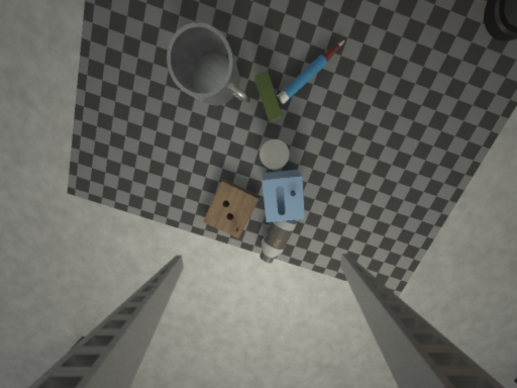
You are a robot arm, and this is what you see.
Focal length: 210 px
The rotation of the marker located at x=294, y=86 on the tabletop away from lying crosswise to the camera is 41°.
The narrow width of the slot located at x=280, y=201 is 1.3 cm.
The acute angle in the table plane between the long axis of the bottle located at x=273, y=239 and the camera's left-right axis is 68°.
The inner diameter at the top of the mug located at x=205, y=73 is 8.0 cm.
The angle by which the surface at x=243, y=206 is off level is 0°.
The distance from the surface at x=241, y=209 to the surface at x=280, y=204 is 8.1 cm.
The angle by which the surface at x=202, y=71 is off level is 0°.
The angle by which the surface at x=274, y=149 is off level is 0°.
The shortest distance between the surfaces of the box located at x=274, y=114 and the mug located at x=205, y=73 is 1.8 cm.
